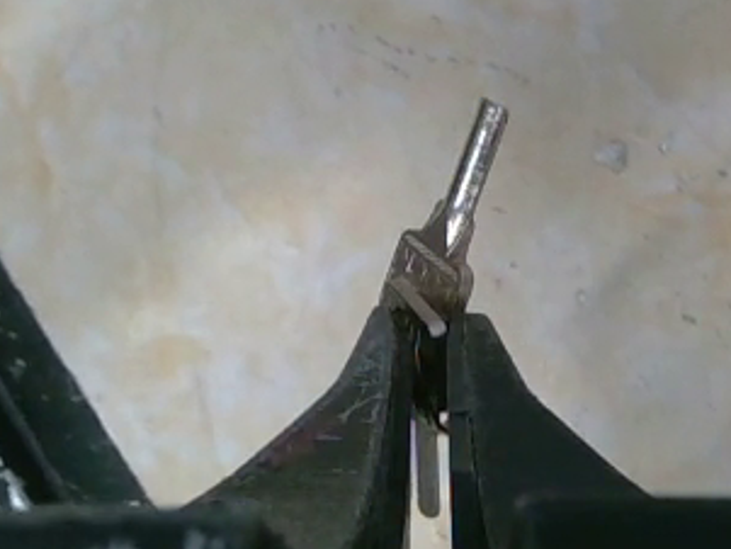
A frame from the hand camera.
Input: Depth reading at the spot at [564, 265]? I need it in millimetres. Answer in JSON.
Output: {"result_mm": 252}
Input: If I'm looking through this camera, how far away is the spot at [593, 64]? I need it in millimetres. Answer in JSON.
Output: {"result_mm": 255}
Input: What's the distance to the spot at [224, 185] from the camera position? I need it in millimetres. Answer in JSON.
Output: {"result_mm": 292}
Input: If I'm looking through this camera, how far away is the spot at [278, 450]? I need it in millimetres. Answer in JSON.
Output: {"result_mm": 94}
